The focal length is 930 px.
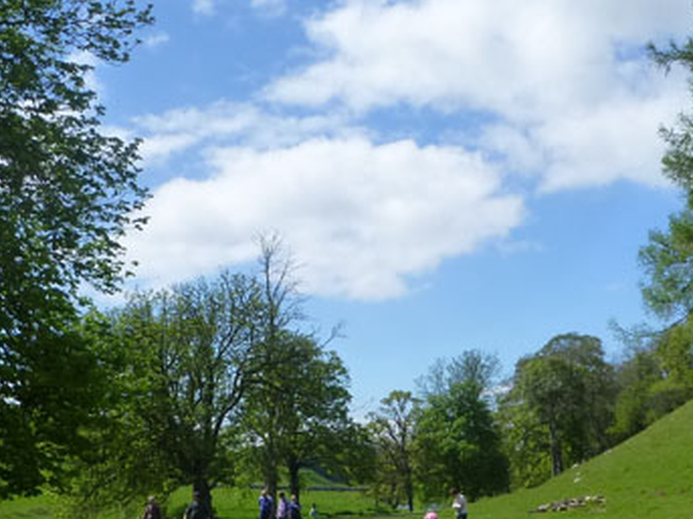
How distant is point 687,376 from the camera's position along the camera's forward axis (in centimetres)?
7898

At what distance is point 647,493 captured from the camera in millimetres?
40741

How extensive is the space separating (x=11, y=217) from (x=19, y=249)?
34.0 inches

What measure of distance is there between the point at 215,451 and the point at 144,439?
14.6 feet

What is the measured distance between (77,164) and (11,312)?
4.21 metres

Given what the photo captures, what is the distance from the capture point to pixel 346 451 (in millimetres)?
58039

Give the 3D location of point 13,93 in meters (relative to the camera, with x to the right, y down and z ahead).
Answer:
(-7.89, -3.91, 21.87)

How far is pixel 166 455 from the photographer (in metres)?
51.4

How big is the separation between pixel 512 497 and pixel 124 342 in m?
36.9

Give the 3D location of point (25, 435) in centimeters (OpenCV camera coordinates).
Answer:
(-762, 417, 2187)

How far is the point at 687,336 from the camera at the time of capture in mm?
36991

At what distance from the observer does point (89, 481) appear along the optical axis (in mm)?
49928

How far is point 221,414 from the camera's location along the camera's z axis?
2081 inches

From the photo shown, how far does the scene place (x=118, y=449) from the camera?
4490 centimetres

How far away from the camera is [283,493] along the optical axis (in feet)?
146

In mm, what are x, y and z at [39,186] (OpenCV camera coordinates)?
(-7280, -1714, 21894)
